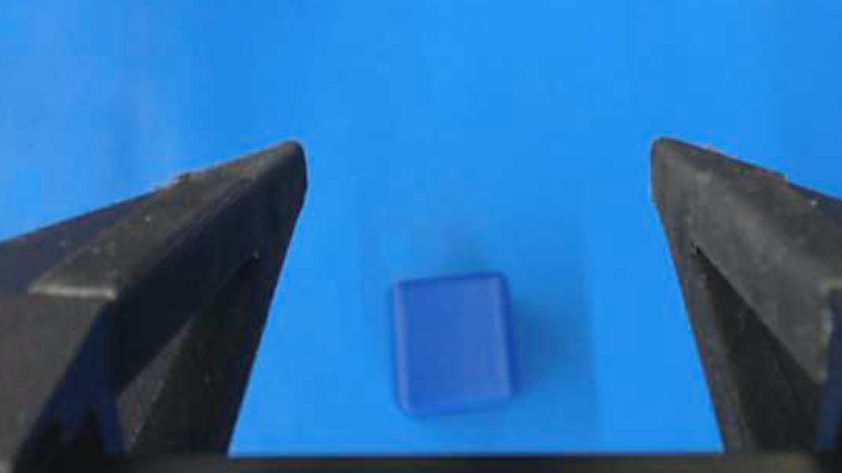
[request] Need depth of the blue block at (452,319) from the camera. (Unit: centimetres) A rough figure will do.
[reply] The depth is 32 centimetres.
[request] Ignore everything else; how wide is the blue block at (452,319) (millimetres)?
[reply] roughly 37 millimetres
